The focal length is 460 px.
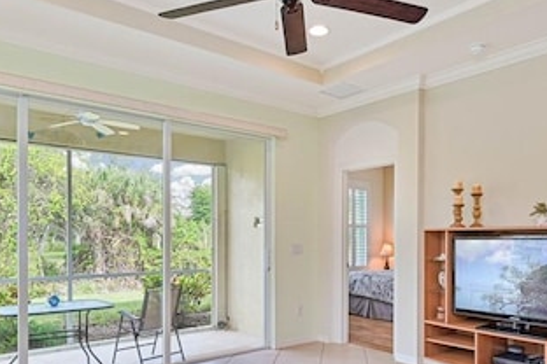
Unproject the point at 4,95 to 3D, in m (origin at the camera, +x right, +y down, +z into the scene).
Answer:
(-2.06, -0.63, 3.82)

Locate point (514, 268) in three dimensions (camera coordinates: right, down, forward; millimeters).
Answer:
(1772, 642, 3179)

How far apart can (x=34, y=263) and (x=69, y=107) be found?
4.35ft

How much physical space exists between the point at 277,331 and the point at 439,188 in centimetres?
230

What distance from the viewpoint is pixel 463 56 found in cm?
386

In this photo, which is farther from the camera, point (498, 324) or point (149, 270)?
point (149, 270)

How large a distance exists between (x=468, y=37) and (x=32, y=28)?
10.5 ft

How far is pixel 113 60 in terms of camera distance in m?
4.13

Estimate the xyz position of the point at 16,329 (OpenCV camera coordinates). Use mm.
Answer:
(-2037, 1202, 3654)

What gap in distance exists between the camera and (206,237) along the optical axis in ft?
15.8

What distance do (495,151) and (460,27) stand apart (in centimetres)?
108

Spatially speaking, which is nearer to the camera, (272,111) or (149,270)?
(149,270)

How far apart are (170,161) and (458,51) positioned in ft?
8.89

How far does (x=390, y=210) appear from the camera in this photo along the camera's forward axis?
28.1 feet

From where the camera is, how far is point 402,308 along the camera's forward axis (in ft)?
14.3

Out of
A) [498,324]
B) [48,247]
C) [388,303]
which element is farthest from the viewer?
[388,303]

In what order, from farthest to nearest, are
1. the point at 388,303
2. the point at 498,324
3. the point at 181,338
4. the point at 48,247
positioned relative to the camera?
the point at 388,303 > the point at 181,338 > the point at 48,247 > the point at 498,324

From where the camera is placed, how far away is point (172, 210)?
4.51 metres

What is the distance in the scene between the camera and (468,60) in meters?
3.94

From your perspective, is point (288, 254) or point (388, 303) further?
point (388, 303)

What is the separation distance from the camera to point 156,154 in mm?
4485

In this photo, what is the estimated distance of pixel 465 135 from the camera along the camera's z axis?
4.09 meters

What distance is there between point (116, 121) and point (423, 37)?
8.93 feet
